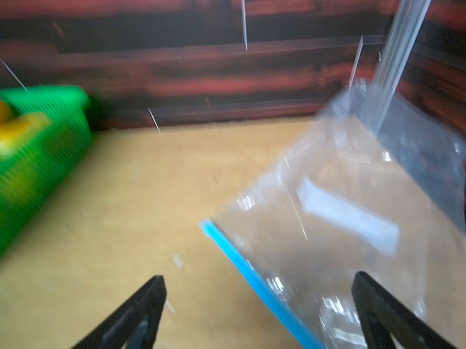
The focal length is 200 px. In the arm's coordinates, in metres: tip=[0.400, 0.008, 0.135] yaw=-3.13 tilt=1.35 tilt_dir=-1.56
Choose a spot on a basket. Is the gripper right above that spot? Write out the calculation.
Basket: pixel (32, 177)
Spot straight below the gripper: below the image
Offset right in the image ≈ -0.331 m
Offset up in the image ≈ 0.176 m
Image right, in the arm's axes = (cos(yaw), sin(yaw)) = (cos(-3.13), sin(-3.13)) = (-1.000, -0.012)
Image up, in the arm's axes = (-sin(yaw), cos(yaw)) = (0.012, -1.000)
Move = offset right · image right + offset up · image up = -0.331 · (-1.000, -0.012) + 0.176 · (0.012, -1.000) = (0.333, -0.172) m
Target = tip + move = (0.400, 0.008) + (0.333, -0.172) = (0.733, -0.164) m
Length of the move = √(0.333² + (-0.172)²) = 0.375 m
Lined up (within 0.02 m)? 0.375 ≥ 0.02, so no
